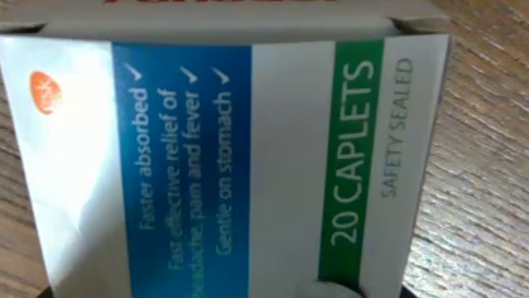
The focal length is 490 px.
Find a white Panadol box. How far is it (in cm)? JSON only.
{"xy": [222, 110], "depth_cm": 5.6}
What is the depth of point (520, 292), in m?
0.10
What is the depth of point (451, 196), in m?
0.09
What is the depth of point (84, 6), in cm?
6.2
